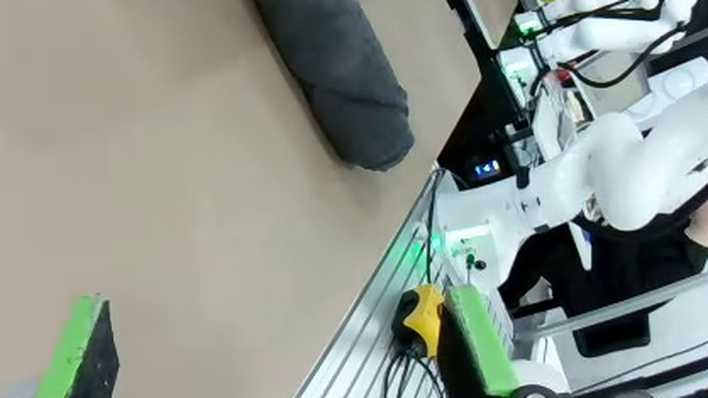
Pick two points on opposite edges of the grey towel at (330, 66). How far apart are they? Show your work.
Physical size ≈ 8.3 cm
Edge pixels: (297, 85), (379, 40)
Size in the image = sqrt((379 - 297)^2 + (85 - 40)^2) = 94 px
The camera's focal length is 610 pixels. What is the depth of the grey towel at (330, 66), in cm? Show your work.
Distance = focal length * physical size / size in the image = 610 * 8.3 / 94 = 53.9 cm
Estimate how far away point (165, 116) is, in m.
0.402
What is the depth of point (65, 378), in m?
0.107
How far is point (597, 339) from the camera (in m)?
2.337
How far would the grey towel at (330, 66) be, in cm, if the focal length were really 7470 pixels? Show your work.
Distance = focal length * physical size / size in the image = 7470 * 8.3 / 94 = 659.6 cm
